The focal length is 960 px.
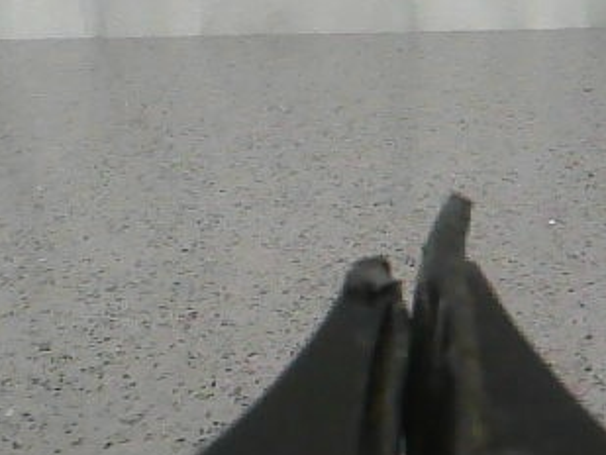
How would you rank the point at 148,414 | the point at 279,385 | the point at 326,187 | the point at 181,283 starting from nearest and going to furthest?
the point at 279,385, the point at 148,414, the point at 181,283, the point at 326,187

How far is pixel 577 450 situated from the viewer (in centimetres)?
7.8

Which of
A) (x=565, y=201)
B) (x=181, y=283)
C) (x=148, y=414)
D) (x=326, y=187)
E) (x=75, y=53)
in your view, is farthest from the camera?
(x=75, y=53)

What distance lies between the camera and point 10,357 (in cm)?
35.1

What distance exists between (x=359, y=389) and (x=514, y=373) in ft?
0.05

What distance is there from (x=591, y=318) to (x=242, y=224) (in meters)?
0.17

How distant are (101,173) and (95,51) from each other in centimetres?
28.5

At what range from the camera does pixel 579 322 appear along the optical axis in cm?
33.5

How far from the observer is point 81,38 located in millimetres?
820

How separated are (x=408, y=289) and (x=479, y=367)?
281 millimetres

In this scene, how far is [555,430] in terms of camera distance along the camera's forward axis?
81mm

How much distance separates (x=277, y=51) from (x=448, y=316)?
652mm

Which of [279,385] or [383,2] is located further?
[383,2]

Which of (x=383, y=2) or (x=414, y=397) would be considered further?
(x=383, y=2)

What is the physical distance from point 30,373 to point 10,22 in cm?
54.8

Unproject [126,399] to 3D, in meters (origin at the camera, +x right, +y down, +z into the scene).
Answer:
(-0.054, 0.052, 0.319)

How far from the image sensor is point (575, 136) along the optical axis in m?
0.51

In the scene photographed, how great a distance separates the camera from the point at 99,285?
1.299 ft

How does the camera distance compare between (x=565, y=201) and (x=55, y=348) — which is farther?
(x=565, y=201)

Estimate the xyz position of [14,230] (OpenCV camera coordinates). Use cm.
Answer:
(-12.7, 0.0, 45.3)

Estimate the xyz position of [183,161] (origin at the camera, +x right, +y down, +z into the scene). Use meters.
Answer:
(-0.063, -0.035, 0.524)

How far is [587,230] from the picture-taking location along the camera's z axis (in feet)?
1.32

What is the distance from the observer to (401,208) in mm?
442
